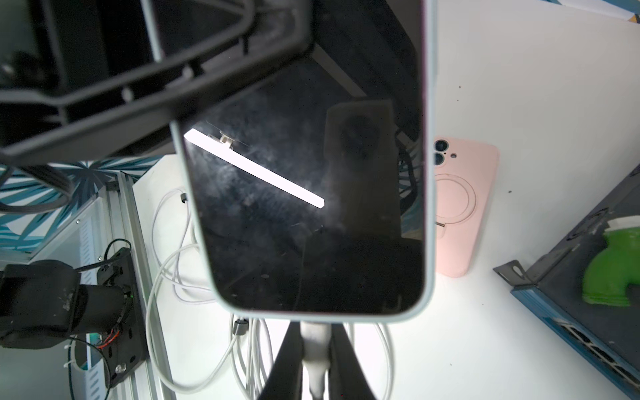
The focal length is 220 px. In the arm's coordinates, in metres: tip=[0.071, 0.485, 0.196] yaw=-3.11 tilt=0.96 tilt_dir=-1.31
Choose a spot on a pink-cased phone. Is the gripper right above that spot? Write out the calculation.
Pink-cased phone: at (465, 171)
Where the gripper would land: (316, 325)
Error right in the picture ~ 0.129 m
Error up in the picture ~ 0.146 m
Picture right, in the arm's axes = (cos(yaw), sin(yaw)) = (cos(-3.11), sin(-3.11)) = (-1.000, -0.032)
Picture up, in the arm's axes = (-sin(yaw), cos(yaw)) = (0.032, -1.000)
Move = error right * picture right + error up * picture up = 0.129 * (-1.000, -0.032) + 0.146 * (0.032, -1.000) = (-0.124, -0.150) m
Goal = tip + move = (0.071, 0.485) + (-0.124, -0.150) = (-0.053, 0.335) m
Distance to move = sqrt((-0.124)**2 + (-0.150)**2) = 0.195 m
Lined up (within 0.02 m)? 0.195 >= 0.02, so no
